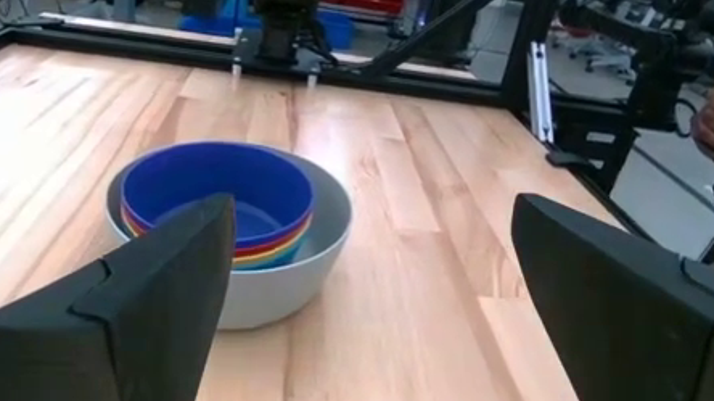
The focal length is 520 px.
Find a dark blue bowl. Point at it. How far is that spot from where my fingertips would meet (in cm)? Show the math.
Where the fingertips would meet: pixel (379, 221), depth ≈ 11.0 cm
Dark blue bowl: pixel (185, 173), depth ≈ 38.1 cm
Forward = object depth - fingertip depth = 38.1 - 11.0 = 27.1 cm
Right of the fingertips ≈ -11.6 cm
Down from the fingertips ≈ 1.2 cm
Total distance = √(forward² + right² + down²) = √(27.1² + (-11.6)² + 1.2²) = 29.5 cm
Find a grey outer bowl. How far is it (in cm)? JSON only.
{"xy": [267, 293], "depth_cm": 29.9}
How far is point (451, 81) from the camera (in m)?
0.82
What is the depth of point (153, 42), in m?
0.78
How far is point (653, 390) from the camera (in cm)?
6.8
